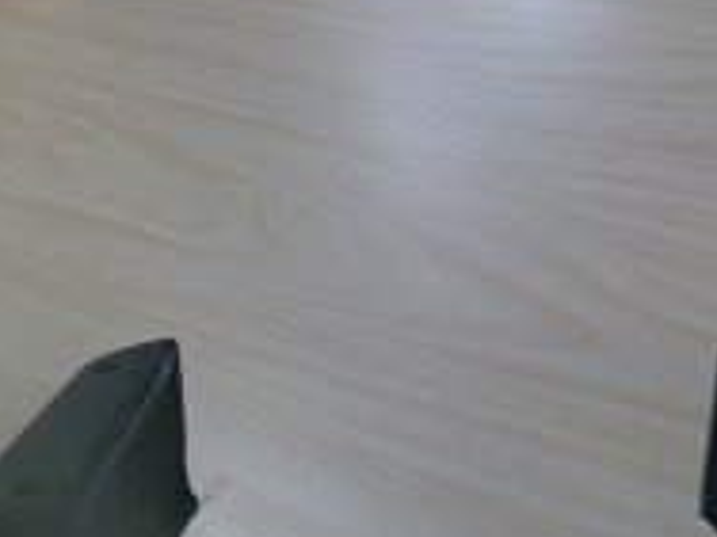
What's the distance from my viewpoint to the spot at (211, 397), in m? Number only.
0.212
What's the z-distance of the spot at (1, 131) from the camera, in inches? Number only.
13.4
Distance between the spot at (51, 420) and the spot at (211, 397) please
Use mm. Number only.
134
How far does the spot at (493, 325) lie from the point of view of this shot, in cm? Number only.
21.2
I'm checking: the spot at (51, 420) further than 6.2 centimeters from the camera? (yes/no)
Yes
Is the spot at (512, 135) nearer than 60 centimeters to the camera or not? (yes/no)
Yes
